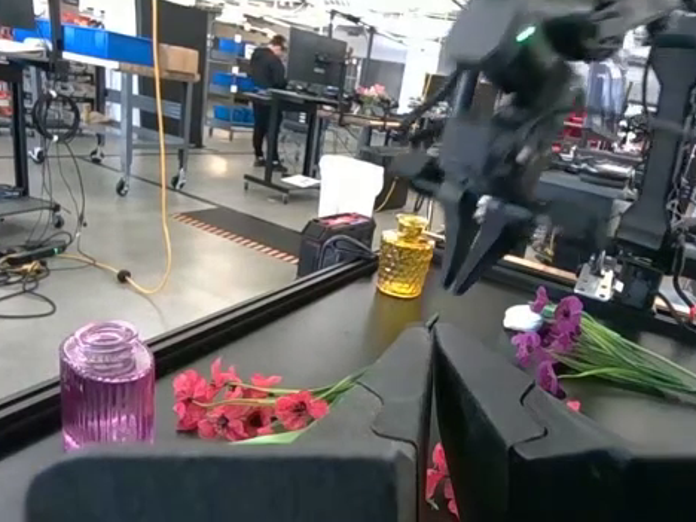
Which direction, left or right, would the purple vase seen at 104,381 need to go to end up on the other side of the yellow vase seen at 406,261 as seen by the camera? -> Right.
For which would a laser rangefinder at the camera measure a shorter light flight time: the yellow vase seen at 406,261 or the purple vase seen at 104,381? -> The purple vase.
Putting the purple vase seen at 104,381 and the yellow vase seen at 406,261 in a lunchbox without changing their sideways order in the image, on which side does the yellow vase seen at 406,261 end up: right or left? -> Right.
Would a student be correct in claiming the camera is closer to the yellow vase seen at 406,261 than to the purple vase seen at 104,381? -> No.
